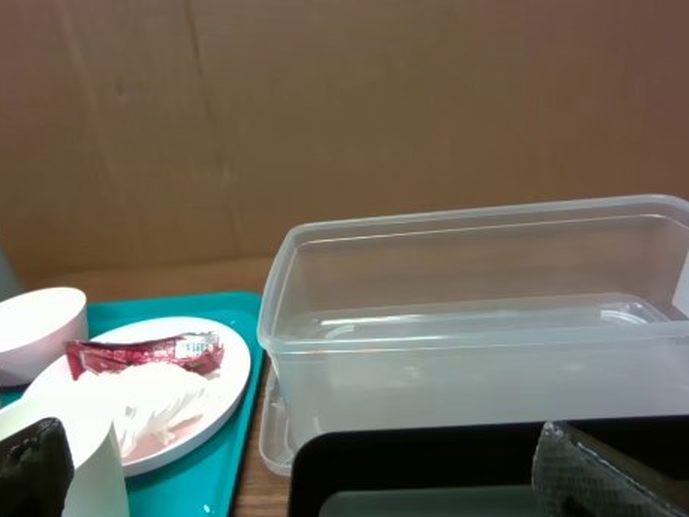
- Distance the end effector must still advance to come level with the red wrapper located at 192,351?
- 29 centimetres
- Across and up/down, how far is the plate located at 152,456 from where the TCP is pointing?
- left: 10 centimetres / down: 18 centimetres
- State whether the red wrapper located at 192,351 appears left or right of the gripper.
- left
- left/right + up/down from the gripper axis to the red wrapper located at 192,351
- left: 10 centimetres / down: 17 centimetres
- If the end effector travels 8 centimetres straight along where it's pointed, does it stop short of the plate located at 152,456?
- yes
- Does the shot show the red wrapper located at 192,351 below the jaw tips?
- no
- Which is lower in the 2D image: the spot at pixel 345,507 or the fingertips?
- the spot at pixel 345,507
